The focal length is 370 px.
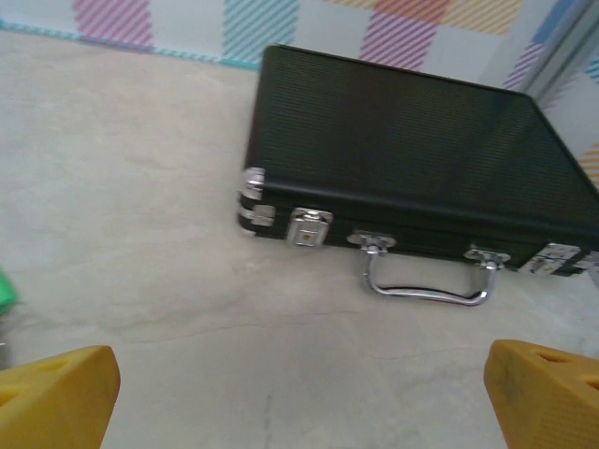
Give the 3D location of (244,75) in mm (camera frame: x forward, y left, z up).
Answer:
(442, 61, 181)

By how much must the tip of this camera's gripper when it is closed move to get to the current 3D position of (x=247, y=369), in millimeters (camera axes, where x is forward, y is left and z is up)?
(135, 31, -54)

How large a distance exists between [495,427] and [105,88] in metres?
0.447

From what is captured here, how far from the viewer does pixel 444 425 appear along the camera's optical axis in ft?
0.749

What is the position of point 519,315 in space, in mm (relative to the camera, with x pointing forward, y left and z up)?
(292, -180, -72)

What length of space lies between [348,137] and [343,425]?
0.659 ft

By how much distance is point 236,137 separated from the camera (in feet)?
1.202

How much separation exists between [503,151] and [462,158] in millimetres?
49

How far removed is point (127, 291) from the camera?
24.5 cm

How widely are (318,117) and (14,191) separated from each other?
0.242 meters

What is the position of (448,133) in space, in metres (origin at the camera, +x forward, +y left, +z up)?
(0.318, -0.133, 0.080)

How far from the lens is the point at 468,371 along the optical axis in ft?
0.833

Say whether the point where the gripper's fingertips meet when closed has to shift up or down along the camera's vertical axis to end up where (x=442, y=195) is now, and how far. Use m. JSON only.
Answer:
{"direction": "up", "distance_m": 0.057}

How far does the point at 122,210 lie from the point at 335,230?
0.544ft

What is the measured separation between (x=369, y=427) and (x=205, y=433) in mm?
96

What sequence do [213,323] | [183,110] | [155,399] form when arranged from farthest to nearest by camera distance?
[183,110] > [213,323] > [155,399]

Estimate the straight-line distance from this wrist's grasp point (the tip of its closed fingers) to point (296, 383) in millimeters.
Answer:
149

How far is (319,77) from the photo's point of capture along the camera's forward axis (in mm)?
336

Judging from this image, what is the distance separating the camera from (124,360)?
21.8 centimetres

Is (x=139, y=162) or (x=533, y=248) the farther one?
(x=139, y=162)

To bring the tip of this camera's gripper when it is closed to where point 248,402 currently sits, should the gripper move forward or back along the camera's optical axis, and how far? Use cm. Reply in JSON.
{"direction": "forward", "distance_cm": 12.3}

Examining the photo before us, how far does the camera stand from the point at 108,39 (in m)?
0.460

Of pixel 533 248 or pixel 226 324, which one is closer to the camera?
pixel 226 324

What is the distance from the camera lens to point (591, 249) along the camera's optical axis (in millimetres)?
280

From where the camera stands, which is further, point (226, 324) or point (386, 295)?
point (386, 295)

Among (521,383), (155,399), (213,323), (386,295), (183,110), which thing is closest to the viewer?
(521,383)

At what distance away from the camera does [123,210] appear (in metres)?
0.286
